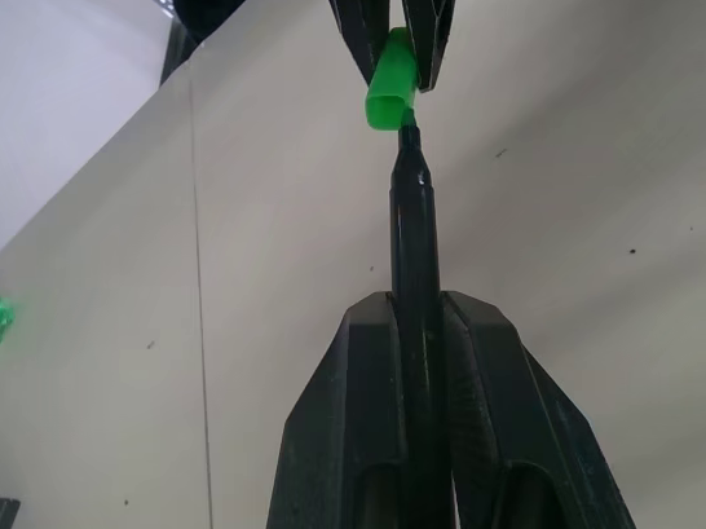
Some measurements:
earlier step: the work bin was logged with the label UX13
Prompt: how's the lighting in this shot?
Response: it's a bit dim and soft, with faint shadows across the pale surface.

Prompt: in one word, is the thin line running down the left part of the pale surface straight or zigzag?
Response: straight

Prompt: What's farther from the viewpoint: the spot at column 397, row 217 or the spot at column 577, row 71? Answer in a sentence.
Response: Of the spot at column 397, row 217 and the spot at column 577, row 71, the more distant from the viewpoint is the spot at column 577, row 71.

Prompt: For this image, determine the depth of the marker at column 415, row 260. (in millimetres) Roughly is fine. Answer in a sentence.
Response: Relative to the camera, the marker at column 415, row 260 sits at a depth of 96mm.

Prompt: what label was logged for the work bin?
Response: it was UX13

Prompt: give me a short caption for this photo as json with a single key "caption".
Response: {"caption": "black gripper holding a dark pen-like object near a green cap over a pale surface"}

